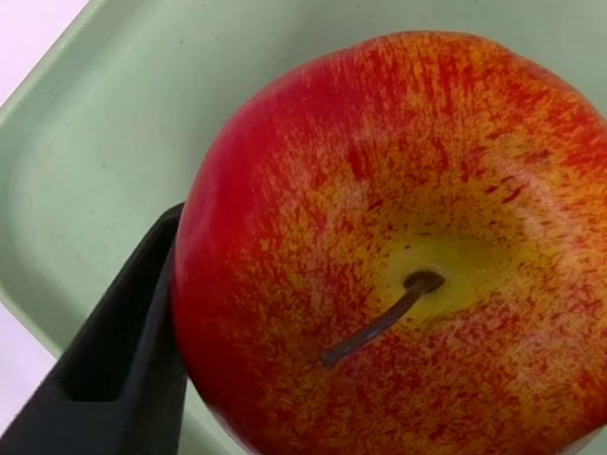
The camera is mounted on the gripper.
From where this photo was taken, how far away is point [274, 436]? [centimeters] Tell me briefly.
Roughly 7.6 centimetres.

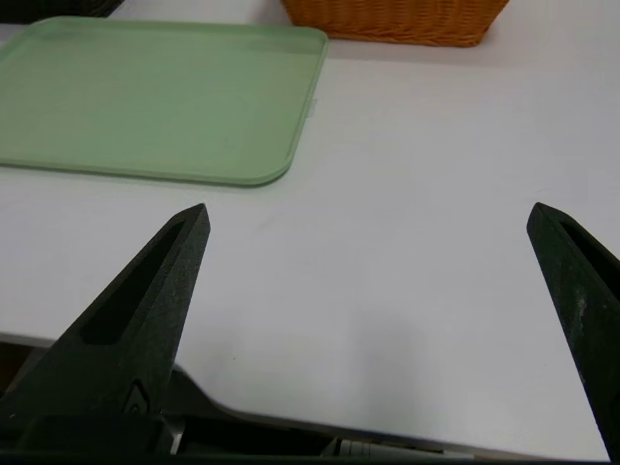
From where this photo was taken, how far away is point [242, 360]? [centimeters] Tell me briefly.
Roughly 25.2 centimetres.

